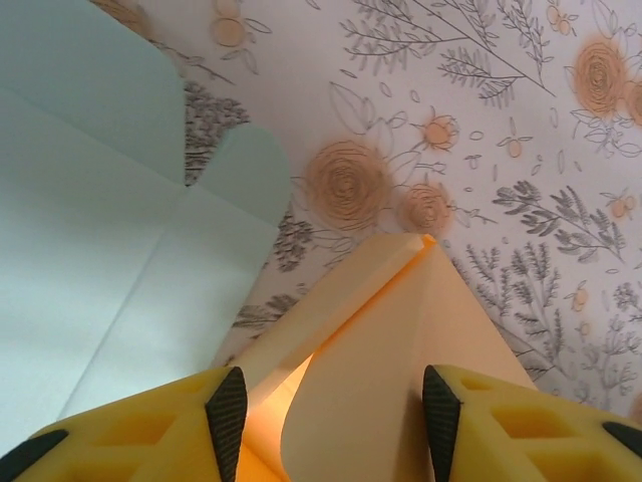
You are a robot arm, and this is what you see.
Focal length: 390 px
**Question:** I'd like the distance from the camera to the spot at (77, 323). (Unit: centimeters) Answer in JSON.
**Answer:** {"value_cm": 13.8}

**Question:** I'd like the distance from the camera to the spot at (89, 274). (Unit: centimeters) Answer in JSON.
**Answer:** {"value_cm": 13.9}

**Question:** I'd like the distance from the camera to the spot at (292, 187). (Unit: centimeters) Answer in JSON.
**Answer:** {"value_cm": 16.4}

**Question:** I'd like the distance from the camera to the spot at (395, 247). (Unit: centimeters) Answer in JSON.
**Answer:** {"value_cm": 15.6}

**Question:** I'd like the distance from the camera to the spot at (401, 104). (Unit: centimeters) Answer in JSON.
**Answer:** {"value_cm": 18.1}

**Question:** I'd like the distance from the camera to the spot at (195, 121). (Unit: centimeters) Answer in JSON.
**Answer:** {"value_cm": 15.0}

